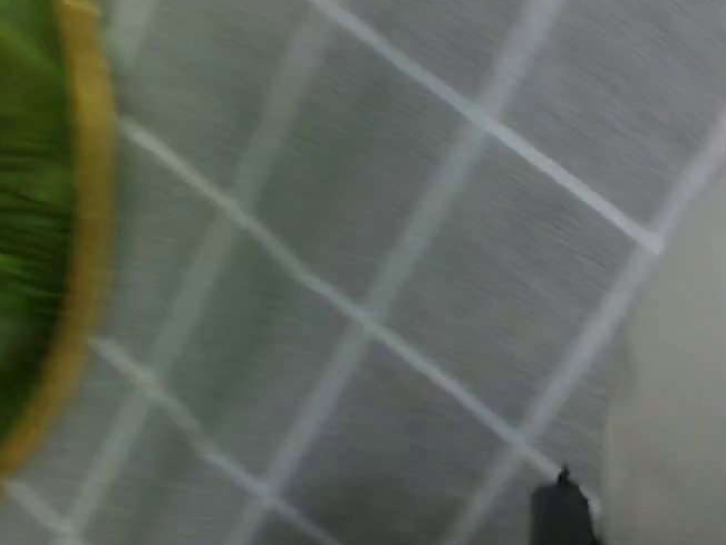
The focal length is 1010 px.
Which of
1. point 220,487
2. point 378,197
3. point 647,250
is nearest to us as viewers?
point 647,250

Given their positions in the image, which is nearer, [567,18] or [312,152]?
[567,18]

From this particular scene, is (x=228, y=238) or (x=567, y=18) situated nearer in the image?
(x=567, y=18)

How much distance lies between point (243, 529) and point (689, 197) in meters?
0.126

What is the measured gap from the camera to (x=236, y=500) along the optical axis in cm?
23.5

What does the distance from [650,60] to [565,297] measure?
0.047 m

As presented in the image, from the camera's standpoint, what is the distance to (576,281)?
0.635ft

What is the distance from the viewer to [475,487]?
20.8 cm

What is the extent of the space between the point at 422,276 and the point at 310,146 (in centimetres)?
3.6

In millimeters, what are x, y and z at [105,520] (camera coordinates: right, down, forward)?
(-64, 62, 254)

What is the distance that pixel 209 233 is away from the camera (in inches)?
9.04

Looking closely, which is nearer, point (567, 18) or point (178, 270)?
point (567, 18)

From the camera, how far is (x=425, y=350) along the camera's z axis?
21.0 cm

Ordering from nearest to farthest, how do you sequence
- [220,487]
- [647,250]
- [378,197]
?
1. [647,250]
2. [378,197]
3. [220,487]

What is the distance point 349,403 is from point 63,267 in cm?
7.7

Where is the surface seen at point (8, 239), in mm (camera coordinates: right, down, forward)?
(-85, -8, 251)

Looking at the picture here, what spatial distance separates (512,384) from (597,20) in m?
0.072

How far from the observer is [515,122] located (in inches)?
7.66

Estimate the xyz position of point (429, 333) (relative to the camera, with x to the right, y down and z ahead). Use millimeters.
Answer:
(14, 13, 209)

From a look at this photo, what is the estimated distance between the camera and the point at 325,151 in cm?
21.4

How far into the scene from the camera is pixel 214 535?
23.9 centimetres

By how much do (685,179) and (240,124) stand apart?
3.74 inches

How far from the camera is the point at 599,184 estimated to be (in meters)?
0.189
